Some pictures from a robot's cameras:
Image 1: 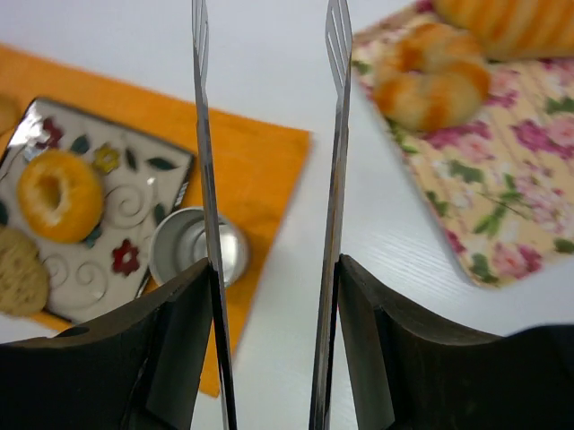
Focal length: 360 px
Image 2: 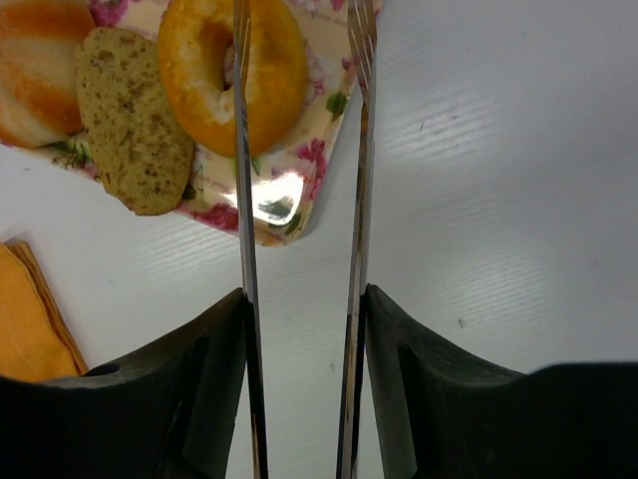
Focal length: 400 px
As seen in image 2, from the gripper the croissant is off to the left.
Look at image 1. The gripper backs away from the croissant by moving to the left.
